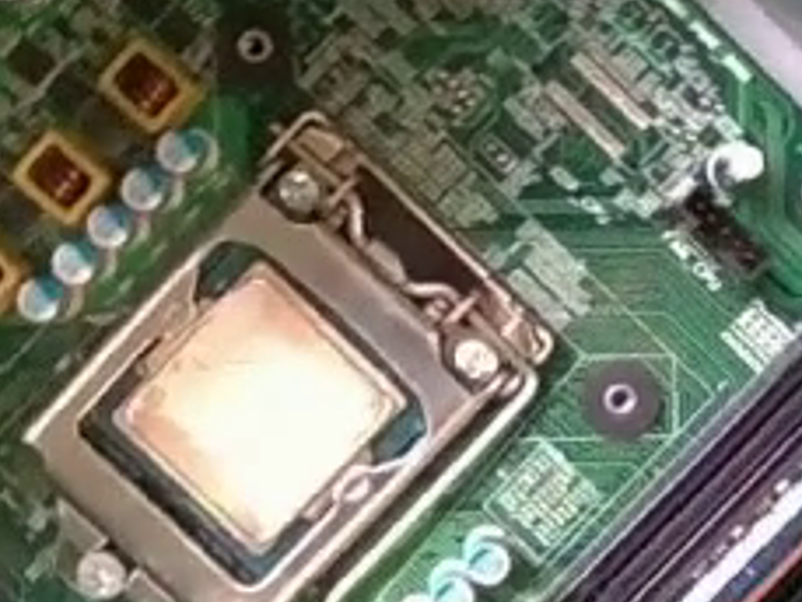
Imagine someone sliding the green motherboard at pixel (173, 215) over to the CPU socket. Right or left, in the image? Right
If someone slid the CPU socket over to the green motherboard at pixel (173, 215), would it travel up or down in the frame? Up
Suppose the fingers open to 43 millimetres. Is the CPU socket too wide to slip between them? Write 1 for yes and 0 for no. 1
